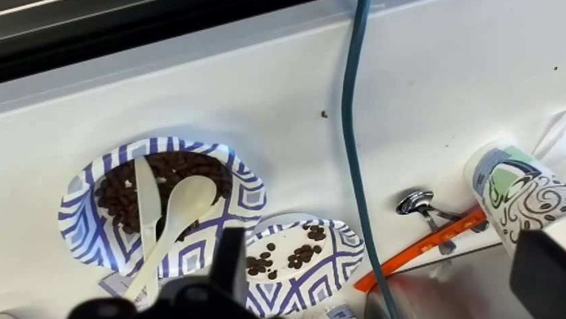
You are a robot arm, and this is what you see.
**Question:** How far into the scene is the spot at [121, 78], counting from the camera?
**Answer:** 13.4 in

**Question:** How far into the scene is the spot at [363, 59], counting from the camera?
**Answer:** 14.9 in

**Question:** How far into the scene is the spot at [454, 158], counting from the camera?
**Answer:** 18.9 in

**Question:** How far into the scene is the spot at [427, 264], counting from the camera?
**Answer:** 23.3 in

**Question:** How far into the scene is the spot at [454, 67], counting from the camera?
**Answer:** 16.0 in

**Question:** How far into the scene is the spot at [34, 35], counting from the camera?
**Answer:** 14.4 in

